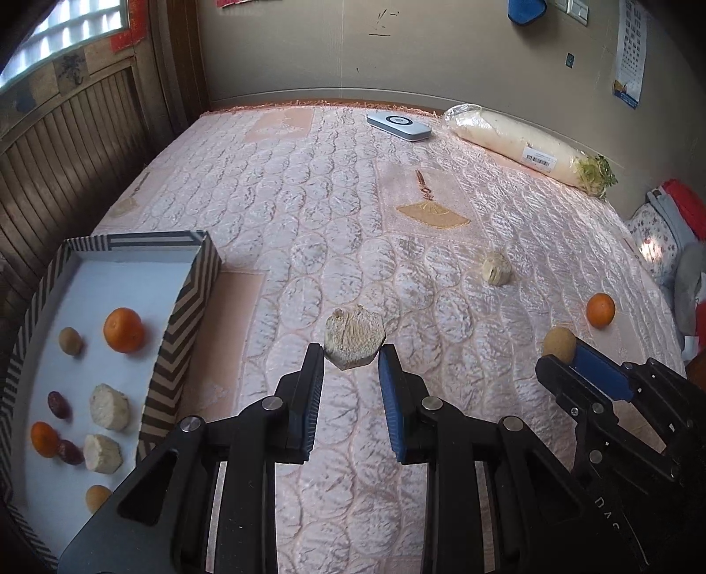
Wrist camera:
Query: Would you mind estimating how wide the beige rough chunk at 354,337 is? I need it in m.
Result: 0.03 m
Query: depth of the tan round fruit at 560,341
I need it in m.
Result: 0.12 m
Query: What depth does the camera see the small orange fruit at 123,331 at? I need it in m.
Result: 0.14 m
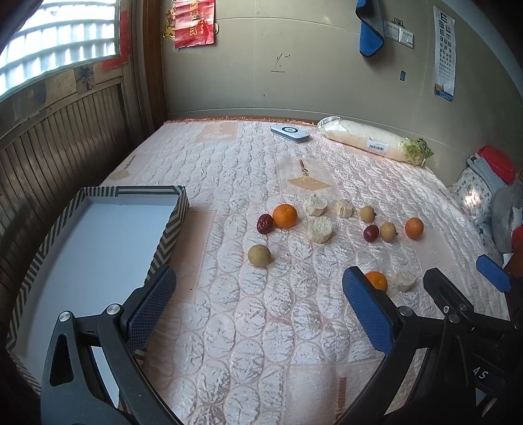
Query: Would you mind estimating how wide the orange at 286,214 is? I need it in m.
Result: 0.03 m
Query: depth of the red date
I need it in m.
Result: 0.25 m
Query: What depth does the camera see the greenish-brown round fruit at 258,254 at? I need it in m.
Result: 0.21 m
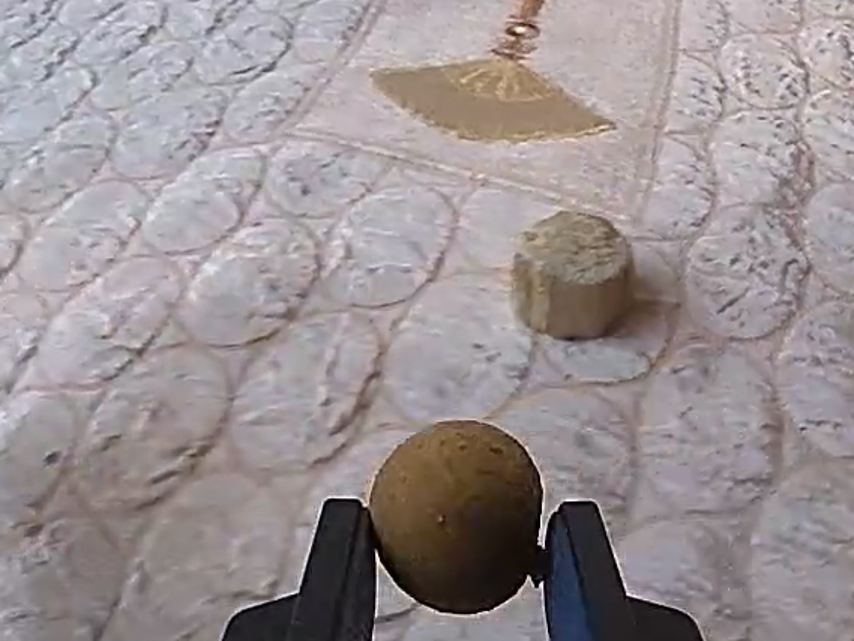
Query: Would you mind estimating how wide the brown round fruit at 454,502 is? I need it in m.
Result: 0.02 m
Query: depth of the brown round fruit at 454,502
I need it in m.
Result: 0.11 m
